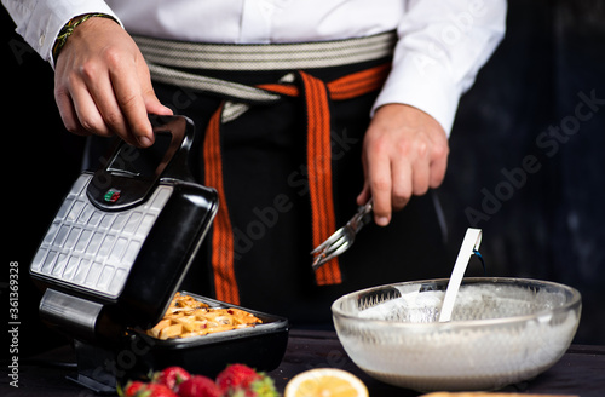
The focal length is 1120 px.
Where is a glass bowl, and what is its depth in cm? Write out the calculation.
Location: (465, 341)
Opposite edges: (339, 337), (576, 327)
Span in pixels = √((576 - 339)² + (337 - 327)²) = 237 px
True span ≈ 21.7 cm
Depth = focal length · true span / span in pixels = 1120 · 21.7 / 237 = 102.5 cm
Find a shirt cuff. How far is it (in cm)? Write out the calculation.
Location: (422, 88)
Opposite edges: (391, 73), (456, 105)
Span in pixels = √((456 - 391)² + (105 - 73)²) = 72 px
True span ≈ 9.8 cm
Depth = focal length · true span / span in pixels = 1120 · 9.8 / 72 = 152.4 cm
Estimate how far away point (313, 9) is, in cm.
149.0
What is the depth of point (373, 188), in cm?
139.0
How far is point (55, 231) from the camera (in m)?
1.144
